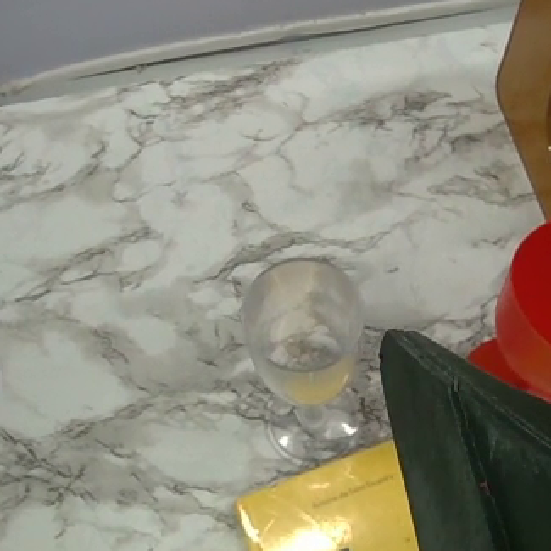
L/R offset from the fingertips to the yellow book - right: 8.0 cm
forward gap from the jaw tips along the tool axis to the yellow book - 5.3 cm
